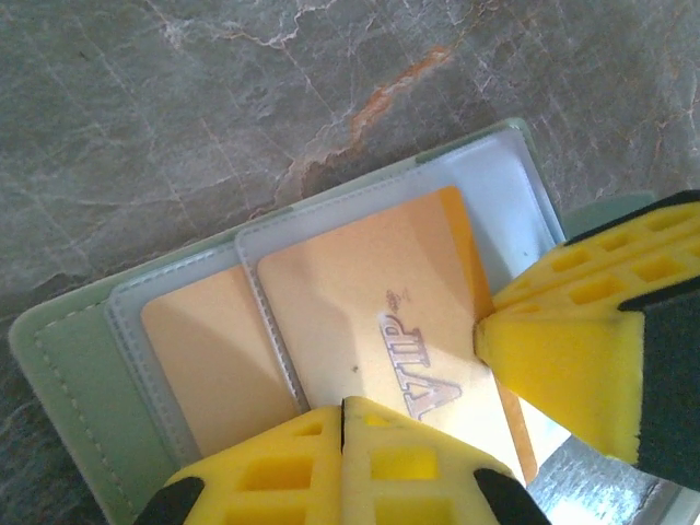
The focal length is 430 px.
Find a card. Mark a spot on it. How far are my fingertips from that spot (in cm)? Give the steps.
Where the fingertips would meet: at (350, 422), depth ~ 9.4 cm
Card: at (205, 328), depth ~ 8.4 cm
Forward = object depth - fingertip depth = 8.4 - 9.4 = -1.0 cm
Right of the fingertips ~ -2.8 cm
Down from the fingertips ~ -2.2 cm
Distance = sqrt(forward**2 + right**2 + down**2) = sqrt((-1.0)**2 + (-2.8)**2 + (-2.2)**2) = 3.7 cm
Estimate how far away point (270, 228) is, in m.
0.09
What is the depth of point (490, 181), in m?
0.13
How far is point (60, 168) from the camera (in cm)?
8.1
